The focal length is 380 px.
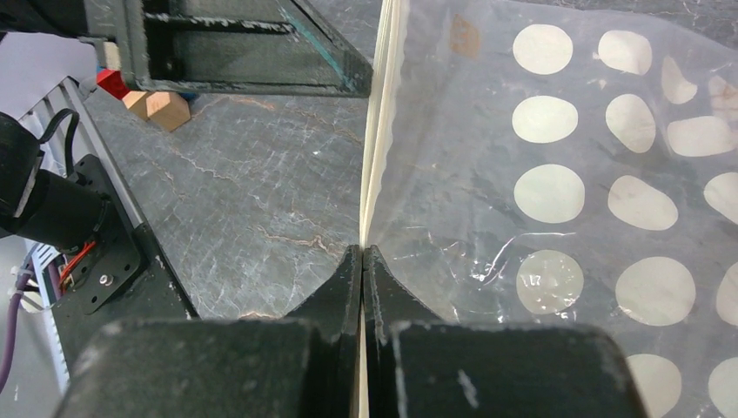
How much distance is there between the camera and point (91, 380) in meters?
0.031

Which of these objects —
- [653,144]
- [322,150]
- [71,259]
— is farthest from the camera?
[71,259]

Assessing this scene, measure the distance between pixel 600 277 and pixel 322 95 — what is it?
185mm

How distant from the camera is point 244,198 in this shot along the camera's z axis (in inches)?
13.07

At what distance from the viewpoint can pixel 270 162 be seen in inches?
13.35

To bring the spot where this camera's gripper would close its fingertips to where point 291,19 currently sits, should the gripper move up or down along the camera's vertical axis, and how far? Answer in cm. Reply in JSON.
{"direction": "up", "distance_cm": 8.6}

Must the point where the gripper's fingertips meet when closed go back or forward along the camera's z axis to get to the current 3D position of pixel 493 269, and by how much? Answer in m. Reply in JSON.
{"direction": "forward", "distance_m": 0.083}

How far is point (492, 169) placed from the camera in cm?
26.2

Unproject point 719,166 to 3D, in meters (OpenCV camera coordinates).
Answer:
(0.198, -0.024, 0.210)

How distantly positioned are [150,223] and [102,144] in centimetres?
16.7

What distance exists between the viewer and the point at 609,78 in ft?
0.844

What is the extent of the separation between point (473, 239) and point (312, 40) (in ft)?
0.523

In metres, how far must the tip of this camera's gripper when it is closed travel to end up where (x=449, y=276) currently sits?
0.107

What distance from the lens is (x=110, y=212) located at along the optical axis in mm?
372

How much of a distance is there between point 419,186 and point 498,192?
5.4 cm

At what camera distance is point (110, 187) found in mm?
398

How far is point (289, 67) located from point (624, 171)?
20.9 cm

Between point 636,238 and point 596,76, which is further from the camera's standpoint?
point 596,76

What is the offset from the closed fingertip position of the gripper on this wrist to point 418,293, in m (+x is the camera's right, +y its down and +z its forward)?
(0.034, 0.036, 0.090)

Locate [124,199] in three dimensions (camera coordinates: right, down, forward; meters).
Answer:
(-0.252, -0.011, 0.389)

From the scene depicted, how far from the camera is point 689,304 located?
195 mm

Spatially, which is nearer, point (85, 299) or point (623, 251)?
point (623, 251)

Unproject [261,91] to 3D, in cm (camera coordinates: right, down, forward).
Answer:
(-4.1, -4.6, 14.4)

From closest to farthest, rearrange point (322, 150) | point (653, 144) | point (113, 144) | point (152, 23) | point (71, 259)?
point (152, 23) < point (653, 144) < point (322, 150) < point (71, 259) < point (113, 144)

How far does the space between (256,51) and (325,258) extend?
169mm

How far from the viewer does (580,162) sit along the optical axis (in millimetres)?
241

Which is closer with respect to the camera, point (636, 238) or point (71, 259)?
point (636, 238)
